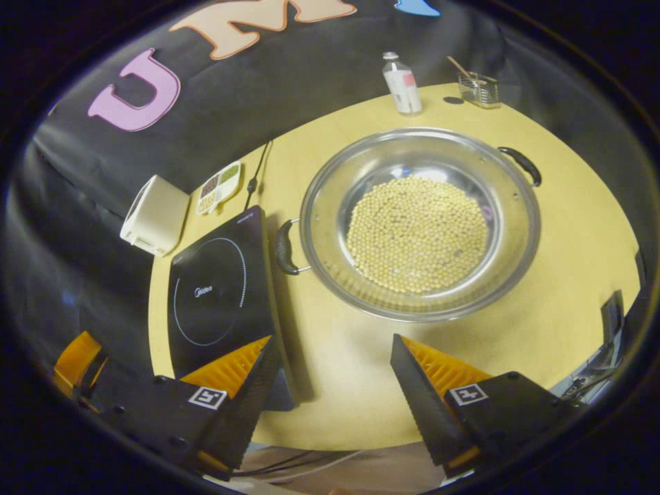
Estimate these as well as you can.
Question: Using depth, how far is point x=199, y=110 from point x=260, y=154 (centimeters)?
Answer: I'd say 24.1 centimeters.

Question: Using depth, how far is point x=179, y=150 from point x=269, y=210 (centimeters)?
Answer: I'd say 40.1 centimeters.

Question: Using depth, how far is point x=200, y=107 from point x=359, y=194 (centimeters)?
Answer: I'd say 49.3 centimeters.

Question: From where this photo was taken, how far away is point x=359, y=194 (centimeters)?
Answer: The depth is 31.8 centimeters.

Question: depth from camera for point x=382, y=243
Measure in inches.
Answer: About 11.2 inches.

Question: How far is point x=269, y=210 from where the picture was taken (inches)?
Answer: Looks like 16.6 inches.

